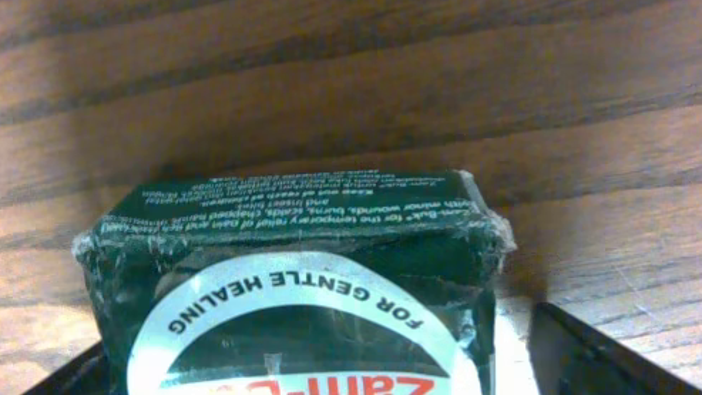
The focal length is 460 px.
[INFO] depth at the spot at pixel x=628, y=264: 9.4 cm
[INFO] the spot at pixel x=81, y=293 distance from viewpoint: 9.6 cm
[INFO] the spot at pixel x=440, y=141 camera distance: 8.5 cm
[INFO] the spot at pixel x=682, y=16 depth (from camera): 7.7 cm
